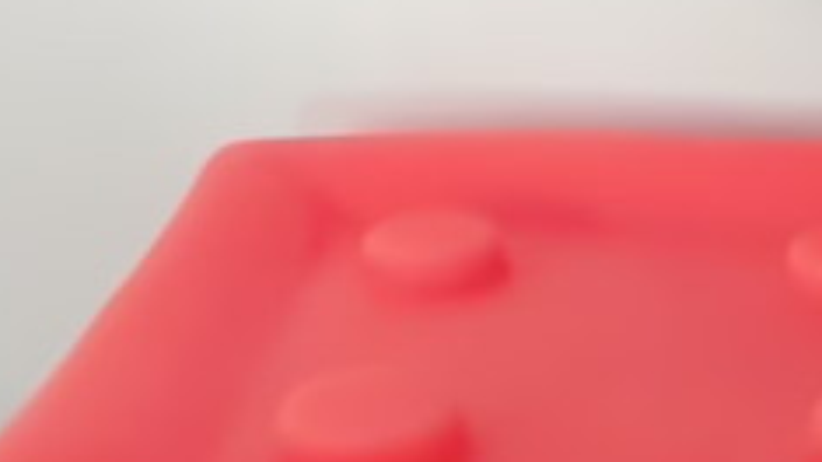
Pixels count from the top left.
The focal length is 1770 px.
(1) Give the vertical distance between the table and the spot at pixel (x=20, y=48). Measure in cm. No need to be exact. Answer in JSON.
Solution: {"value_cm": 0}
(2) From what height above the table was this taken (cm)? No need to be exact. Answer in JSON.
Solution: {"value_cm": 12}
